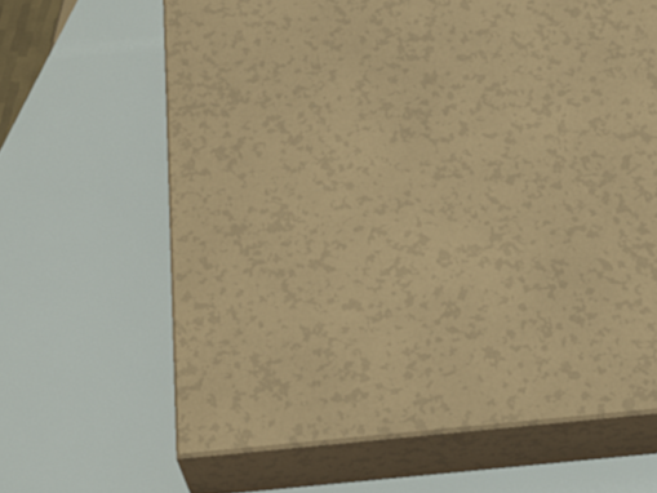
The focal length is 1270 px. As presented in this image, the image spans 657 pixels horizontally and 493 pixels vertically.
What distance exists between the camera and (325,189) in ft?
0.969

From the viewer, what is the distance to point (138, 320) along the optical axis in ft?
1.009

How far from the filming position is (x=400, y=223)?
11.39 inches

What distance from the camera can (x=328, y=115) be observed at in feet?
1.005

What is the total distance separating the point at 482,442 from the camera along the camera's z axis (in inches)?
10.57

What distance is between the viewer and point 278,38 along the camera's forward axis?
0.320m

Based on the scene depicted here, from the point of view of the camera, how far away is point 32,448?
0.955 ft

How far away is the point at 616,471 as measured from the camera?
28.2cm

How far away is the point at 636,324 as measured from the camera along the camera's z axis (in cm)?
27.3
